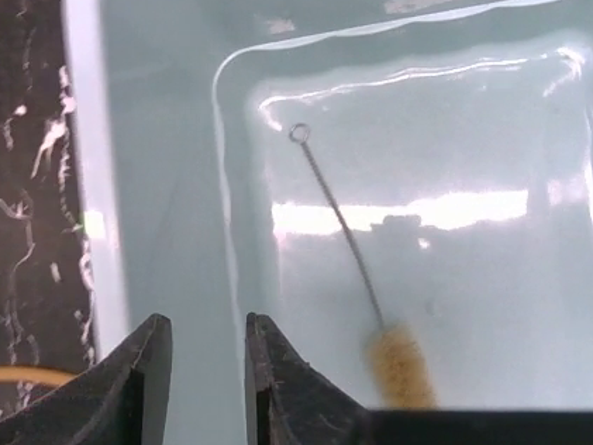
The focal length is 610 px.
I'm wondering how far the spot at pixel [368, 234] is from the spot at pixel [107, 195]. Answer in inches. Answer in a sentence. Measured point to point, the spot at pixel [107, 195] and the spot at pixel [368, 234] are 6.2 in apart.
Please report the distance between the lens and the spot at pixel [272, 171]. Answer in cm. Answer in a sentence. The range from the camera to the spot at pixel [272, 171] is 31.4 cm.
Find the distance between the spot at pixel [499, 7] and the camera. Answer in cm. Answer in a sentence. Relative to the camera, the spot at pixel [499, 7] sits at a depth of 26.9 cm.
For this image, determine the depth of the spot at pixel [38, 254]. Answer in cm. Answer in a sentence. Along the camera's viewing axis, the spot at pixel [38, 254] is 33.8 cm out.
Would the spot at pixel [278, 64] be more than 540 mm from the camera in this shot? no
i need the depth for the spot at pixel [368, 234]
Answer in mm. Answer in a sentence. In this image, the depth of the spot at pixel [368, 234] is roughly 307 mm.
